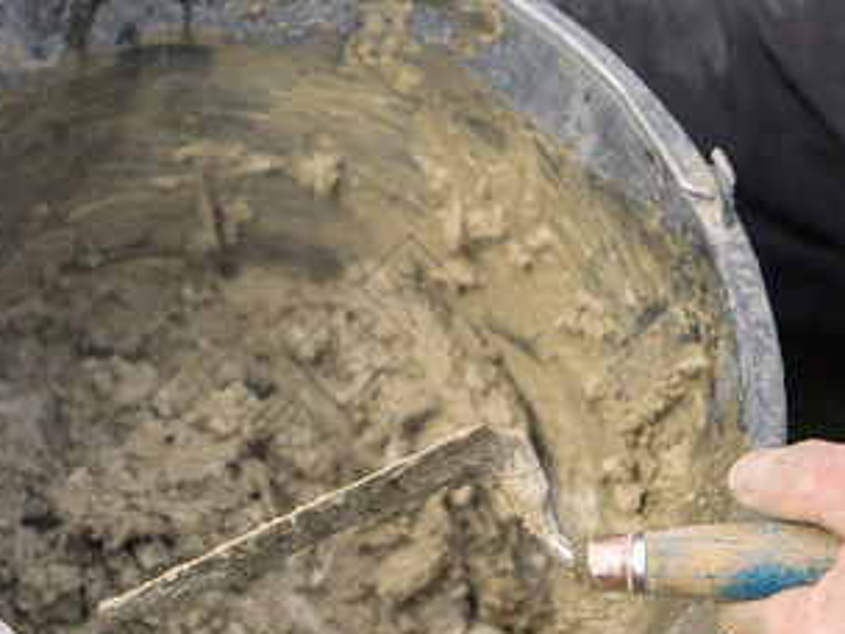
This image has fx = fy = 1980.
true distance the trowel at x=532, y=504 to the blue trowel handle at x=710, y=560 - 9 cm
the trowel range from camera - 69 cm
